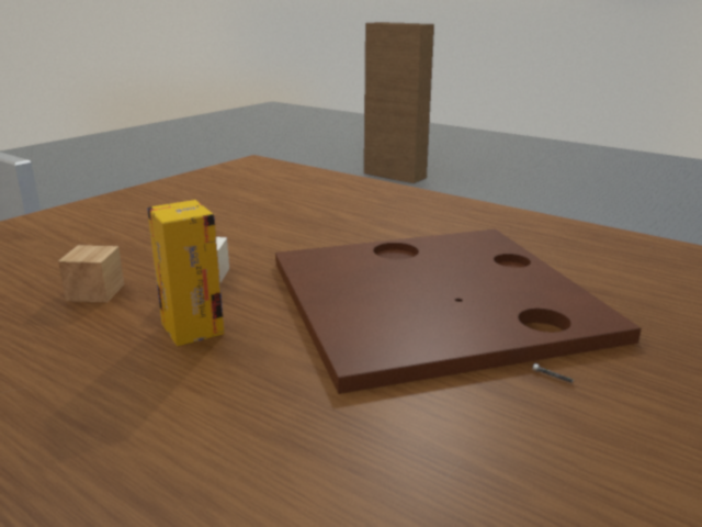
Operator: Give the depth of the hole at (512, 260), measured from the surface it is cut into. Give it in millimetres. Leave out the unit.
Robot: 8
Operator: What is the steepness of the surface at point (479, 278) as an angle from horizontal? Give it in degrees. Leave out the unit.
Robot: 0
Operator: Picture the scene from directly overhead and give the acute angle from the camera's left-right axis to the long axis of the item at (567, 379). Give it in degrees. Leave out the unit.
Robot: 39
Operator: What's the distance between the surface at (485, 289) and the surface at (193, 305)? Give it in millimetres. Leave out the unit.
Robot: 214
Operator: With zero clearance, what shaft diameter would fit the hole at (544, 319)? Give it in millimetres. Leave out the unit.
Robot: 35
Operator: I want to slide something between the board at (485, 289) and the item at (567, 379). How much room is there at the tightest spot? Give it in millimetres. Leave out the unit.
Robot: 9
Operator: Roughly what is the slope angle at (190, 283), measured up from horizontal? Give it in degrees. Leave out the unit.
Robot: 90
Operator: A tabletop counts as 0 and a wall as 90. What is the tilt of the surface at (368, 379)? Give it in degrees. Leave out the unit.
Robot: 89
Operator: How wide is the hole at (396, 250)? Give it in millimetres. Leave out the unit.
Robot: 40
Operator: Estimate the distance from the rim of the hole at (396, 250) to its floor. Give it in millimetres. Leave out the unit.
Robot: 7
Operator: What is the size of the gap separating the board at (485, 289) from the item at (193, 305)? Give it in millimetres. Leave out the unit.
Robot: 56
